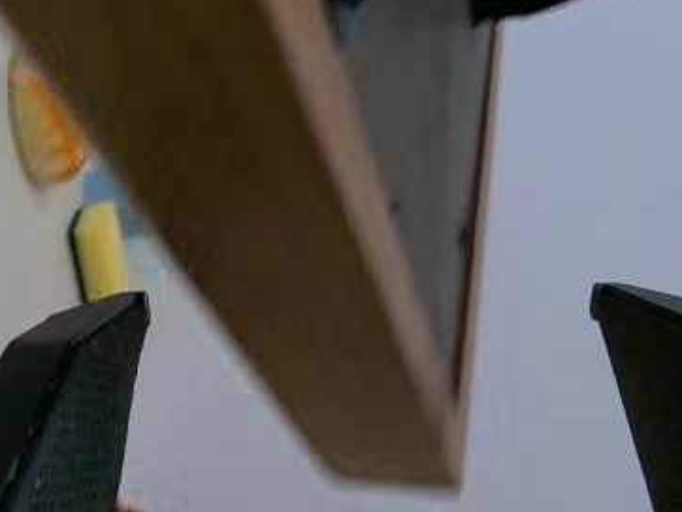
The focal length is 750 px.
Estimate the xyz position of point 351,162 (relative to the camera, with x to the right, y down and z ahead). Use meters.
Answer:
(0.001, -0.010, 0.082)

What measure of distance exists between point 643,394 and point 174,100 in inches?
2.64

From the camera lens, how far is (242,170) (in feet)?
0.25

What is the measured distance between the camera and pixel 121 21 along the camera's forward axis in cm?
6.6

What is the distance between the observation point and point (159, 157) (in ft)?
0.25

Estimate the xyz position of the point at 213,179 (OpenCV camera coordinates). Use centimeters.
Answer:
(-1.3, -0.8, 7.8)

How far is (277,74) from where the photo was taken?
0.223 ft

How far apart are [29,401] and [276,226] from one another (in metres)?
0.03

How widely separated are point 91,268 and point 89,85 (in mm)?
456

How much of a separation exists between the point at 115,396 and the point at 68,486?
0.072 ft

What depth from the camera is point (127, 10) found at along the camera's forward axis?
0.212 ft

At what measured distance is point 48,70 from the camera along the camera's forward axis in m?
0.07

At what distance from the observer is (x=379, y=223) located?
92 millimetres

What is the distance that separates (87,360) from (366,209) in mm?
35

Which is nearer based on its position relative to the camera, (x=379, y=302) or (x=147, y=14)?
(x=147, y=14)

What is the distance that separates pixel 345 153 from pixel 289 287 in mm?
20

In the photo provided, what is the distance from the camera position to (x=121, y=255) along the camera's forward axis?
0.51 meters

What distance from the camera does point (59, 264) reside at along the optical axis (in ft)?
1.73

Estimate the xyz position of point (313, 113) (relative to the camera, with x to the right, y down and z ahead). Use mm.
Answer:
(-3, -14, 72)

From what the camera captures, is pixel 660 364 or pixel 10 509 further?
pixel 660 364
